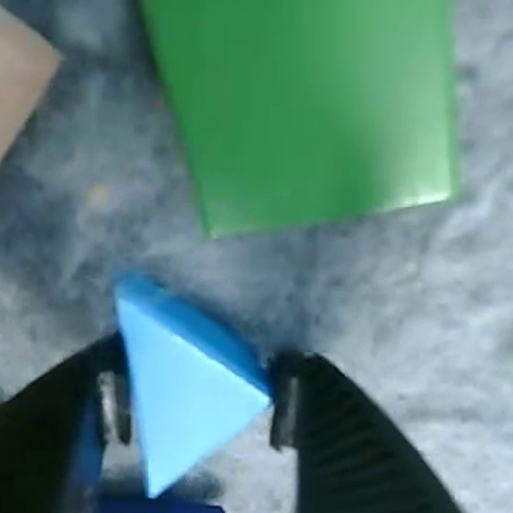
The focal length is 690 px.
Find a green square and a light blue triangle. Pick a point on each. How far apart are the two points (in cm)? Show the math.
Green square: at (313, 92), depth ≈ 8.7 cm
Light blue triangle: at (182, 389), depth ≈ 11.0 cm
Gap in the image plane ≈ 4.6 cm
Depth gap = 11.0 - 8.7 = 2.3 cm
Total distance = √(gap in the image plane² + depth gap²) = √(4.6² + 2.3²) = 5.1 cm
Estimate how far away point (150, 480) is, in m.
0.120
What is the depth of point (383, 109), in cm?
8.7
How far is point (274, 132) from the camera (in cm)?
9.0
